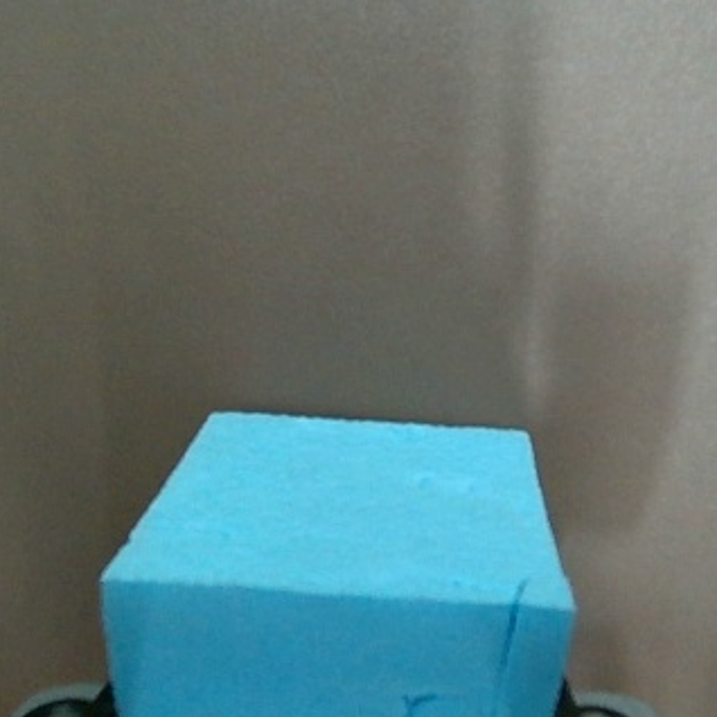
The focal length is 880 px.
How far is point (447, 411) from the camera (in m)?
0.162
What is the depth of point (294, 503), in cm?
12.7
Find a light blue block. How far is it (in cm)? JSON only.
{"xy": [339, 598], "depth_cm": 10.7}
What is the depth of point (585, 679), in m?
0.176
